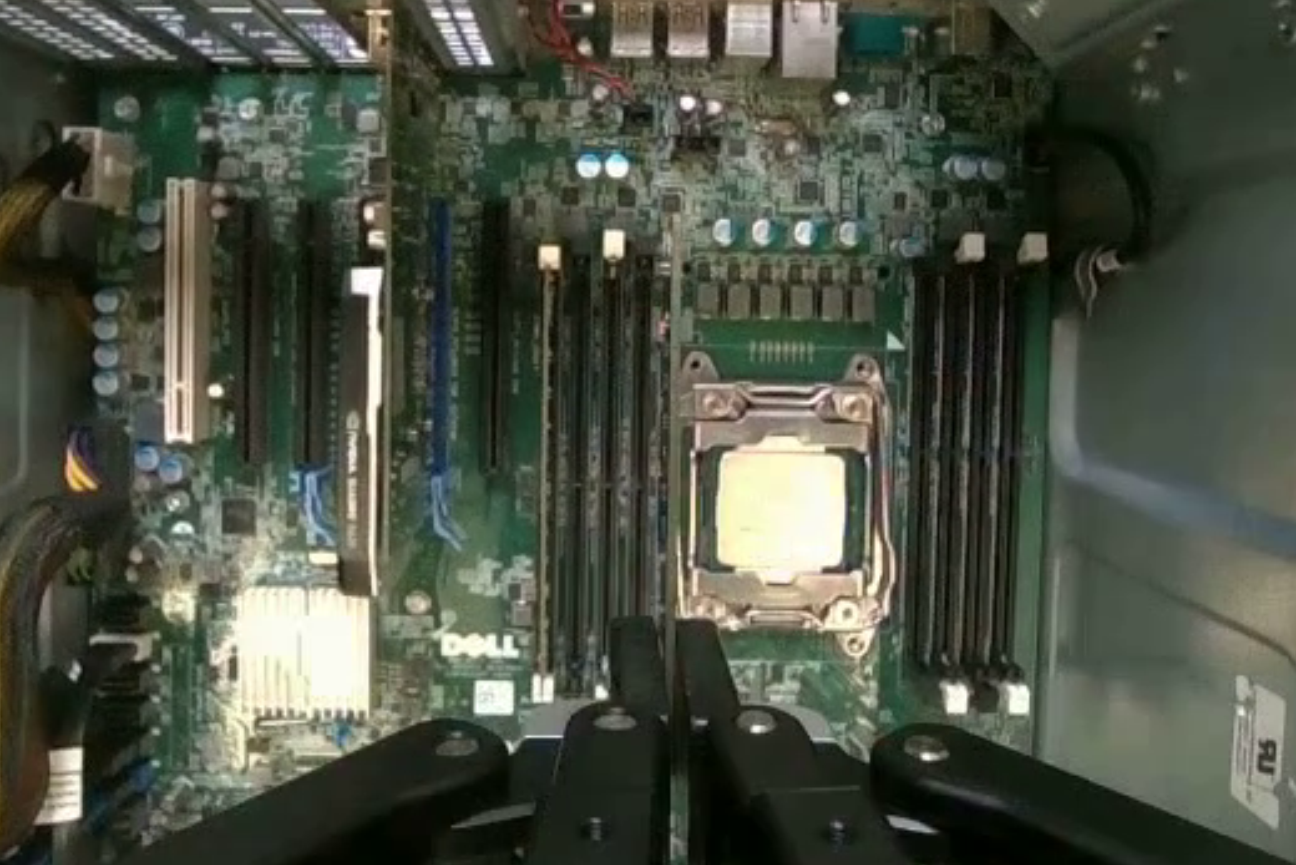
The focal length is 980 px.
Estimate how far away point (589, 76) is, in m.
0.33
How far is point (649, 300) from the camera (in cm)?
32.7
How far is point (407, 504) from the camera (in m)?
0.28
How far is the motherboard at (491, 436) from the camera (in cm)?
33.1
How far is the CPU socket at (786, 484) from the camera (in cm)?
32.8
